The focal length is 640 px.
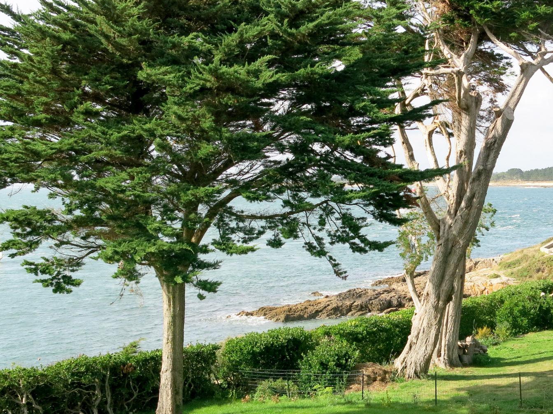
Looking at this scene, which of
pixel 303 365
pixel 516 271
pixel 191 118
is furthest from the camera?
pixel 516 271

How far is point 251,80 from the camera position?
10.8m

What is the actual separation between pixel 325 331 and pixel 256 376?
8.06 ft

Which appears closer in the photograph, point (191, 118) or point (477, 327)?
point (191, 118)

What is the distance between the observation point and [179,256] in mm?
11331

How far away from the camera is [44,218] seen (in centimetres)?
1267

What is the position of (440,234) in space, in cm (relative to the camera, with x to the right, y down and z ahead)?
(444, 75, 1701)

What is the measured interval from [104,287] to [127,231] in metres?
42.8

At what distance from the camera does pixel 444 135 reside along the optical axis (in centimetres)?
1836

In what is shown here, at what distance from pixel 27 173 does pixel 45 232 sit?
3.93 ft

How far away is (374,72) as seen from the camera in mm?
12580

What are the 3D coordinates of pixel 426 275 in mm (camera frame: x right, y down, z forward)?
(9883, 4515, 41438)

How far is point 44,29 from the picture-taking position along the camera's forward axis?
11.9m

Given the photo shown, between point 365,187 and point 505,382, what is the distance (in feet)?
25.6

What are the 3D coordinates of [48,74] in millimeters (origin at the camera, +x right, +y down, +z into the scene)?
(-4187, -2454, 12175)

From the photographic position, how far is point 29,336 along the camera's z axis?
3501 cm

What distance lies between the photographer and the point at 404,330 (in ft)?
64.4

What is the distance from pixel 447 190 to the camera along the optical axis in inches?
686

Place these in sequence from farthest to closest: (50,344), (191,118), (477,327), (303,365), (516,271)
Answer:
(516,271)
(50,344)
(477,327)
(303,365)
(191,118)

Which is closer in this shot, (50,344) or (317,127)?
(317,127)

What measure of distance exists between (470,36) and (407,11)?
7.74 ft

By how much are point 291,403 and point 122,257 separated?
20.8 ft

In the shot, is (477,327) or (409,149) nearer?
(409,149)
